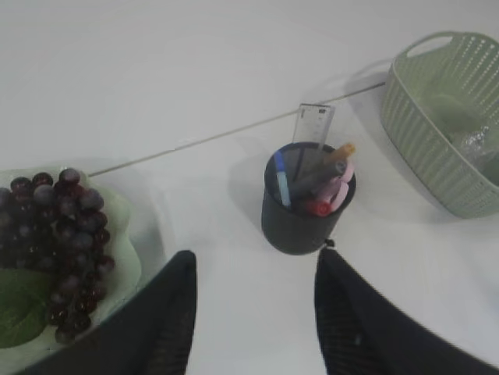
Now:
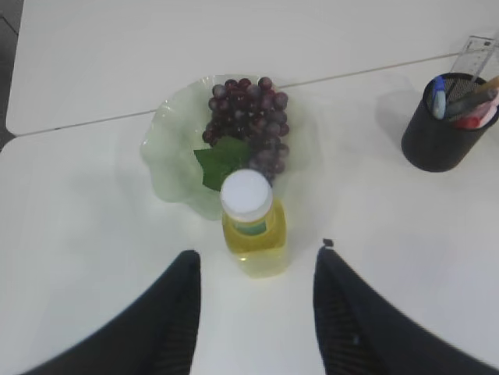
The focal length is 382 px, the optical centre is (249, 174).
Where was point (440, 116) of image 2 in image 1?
[286, 203]
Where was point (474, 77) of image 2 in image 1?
[320, 145]
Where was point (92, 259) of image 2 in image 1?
out of view
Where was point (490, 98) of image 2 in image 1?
[339, 172]
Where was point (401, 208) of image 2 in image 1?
[269, 312]
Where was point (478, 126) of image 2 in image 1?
[330, 210]
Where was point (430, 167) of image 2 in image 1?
[295, 251]
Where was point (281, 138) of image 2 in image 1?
[104, 247]
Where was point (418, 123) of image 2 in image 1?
[268, 206]
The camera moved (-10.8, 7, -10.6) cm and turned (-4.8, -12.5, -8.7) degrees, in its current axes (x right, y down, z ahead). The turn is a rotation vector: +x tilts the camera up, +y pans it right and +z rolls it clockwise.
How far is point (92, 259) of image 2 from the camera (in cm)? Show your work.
Same point in image 1: out of view, so can't triangulate
Depth ≈ 50.1 cm
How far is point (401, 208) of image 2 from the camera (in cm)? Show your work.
Same point in image 1: (269, 312)
Lens distortion: small
Without the rotation = (269, 312) rotated by (4.8, 12.5, 8.7) degrees = (334, 288)
Parallax in y = 288 − 208 = 80 px
Pixels from centre = 288 − 174 = 114 px
Depth = (focal length × move down − pixels from centre × move ahead) ÷ parallax = (382 × 7 − 114 × (-10.6)) ÷ 80 = (2674 − (-1208.4)) ÷ 80 = 3882.4 ÷ 80 = 48.5 cm
